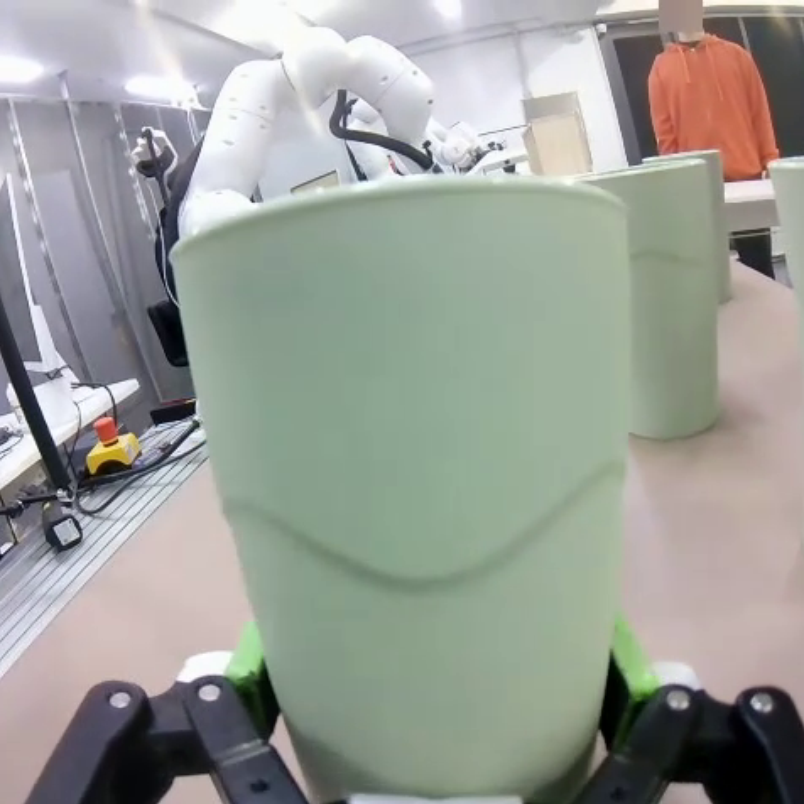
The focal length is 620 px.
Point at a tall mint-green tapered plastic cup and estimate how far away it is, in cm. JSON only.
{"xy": [407, 347], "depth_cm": 6.6}
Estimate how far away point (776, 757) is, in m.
0.069
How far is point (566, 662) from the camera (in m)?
0.086
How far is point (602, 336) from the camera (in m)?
0.075
